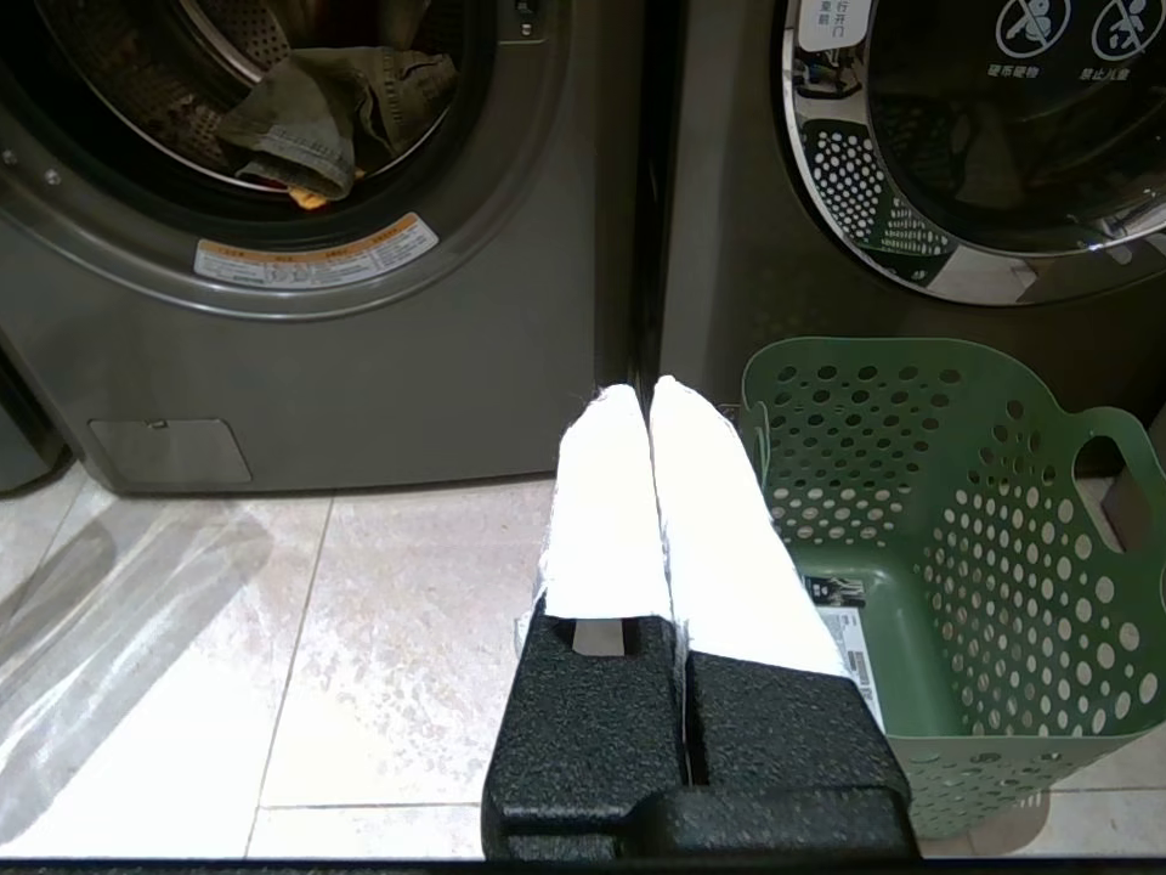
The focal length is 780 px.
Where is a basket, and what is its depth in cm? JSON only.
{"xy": [967, 547], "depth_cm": 78.5}
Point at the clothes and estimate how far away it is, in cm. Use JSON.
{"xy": [323, 108], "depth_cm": 77.1}
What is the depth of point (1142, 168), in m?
0.68
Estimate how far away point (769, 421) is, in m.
0.77
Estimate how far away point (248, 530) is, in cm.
97.5
